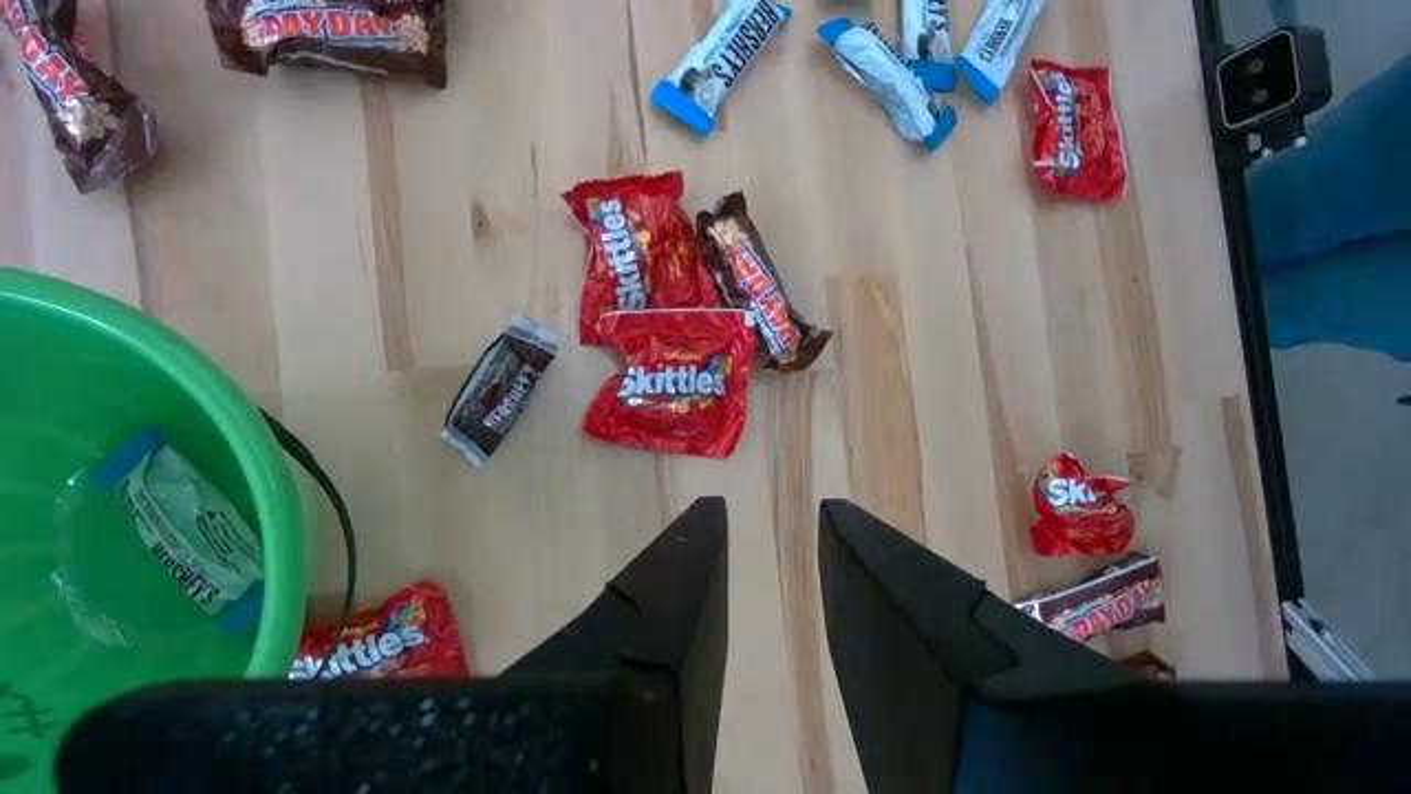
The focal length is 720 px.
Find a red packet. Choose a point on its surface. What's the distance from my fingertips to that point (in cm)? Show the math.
Where the fingertips would meet: at (778, 529), depth: about 11.0 cm
Red packet: at (669, 406), depth: about 34.1 cm
Forward = object depth - fingertip depth = 34.1 - 11.0 = 23.1 cm
Right of the fingertips: about -3.0 cm
Down from the fingertips: about -1.8 cm
Distance = sqrt(forward^2 + right^2 + down^2) = sqrt(23.1^2 + (-3.0)^2 + (-1.8)^2) = 23.4 cm
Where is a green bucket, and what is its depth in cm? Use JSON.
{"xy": [104, 629], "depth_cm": 28.2}
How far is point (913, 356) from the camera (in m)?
0.388
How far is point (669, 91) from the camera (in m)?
0.356
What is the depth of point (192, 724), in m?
0.035
